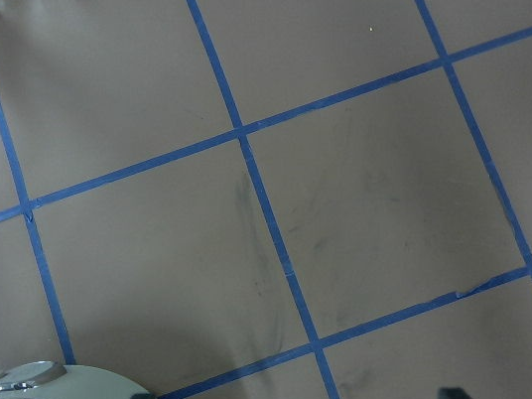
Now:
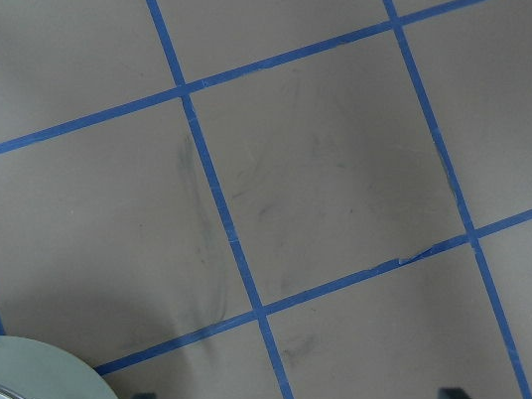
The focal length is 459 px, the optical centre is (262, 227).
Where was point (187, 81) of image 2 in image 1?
[244, 123]
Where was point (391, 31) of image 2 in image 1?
[441, 68]
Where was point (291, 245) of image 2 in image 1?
[346, 278]
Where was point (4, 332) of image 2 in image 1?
[75, 361]
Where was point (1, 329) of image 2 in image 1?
[72, 358]
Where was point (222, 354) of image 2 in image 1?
[280, 387]
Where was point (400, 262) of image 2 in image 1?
[458, 295]
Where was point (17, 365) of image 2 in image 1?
[90, 393]
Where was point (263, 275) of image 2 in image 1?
[319, 308]
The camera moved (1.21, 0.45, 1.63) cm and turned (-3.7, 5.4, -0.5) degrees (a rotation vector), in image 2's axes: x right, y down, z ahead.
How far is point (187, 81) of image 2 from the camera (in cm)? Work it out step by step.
Match in image 1: (244, 123)
Lens distortion: small
With the camera's turn undone = (244, 123) rotated by (3.7, -5.4, 0.5) degrees = (201, 90)
Parallax in x = 201 − 187 = 14 px
Pixels from centre = 201 − 262 = -61 px
Depth = (focal length × move right − pixels from centre × move ahead) / parallax = (459 × 1.21 − (-61) × 1.63) / 14 = (555.39 − (-99.43)) / 14 = 654.82 / 14 = 46.8 cm
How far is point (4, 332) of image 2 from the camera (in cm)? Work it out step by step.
Match in image 1: (75, 361)
Lens distortion: small
With the camera's turn undone = (75, 361) rotated by (3.7, -5.4, 0.5) degrees = (25, 333)
Parallax in x = 25 − 4 = 21 px
Pixels from centre = 25 − 262 = -237 px
Depth = (focal length × move right − pixels from centre × move ahead) / parallax = (459 × 1.21 − (-237) × 1.63) / 21 = (555.39 − (-386.31)) / 21 = 941.7 / 21 = 44.8 cm
